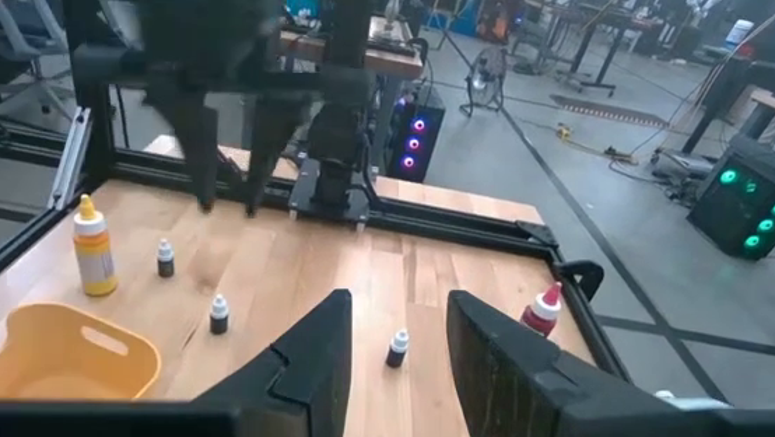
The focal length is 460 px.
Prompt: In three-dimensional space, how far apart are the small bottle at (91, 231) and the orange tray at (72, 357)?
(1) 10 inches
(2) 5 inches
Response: (2) 5 inches

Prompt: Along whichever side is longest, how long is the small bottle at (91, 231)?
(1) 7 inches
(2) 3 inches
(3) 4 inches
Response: (3) 4 inches

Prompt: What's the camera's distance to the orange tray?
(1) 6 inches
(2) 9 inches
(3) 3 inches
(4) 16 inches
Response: (4) 16 inches

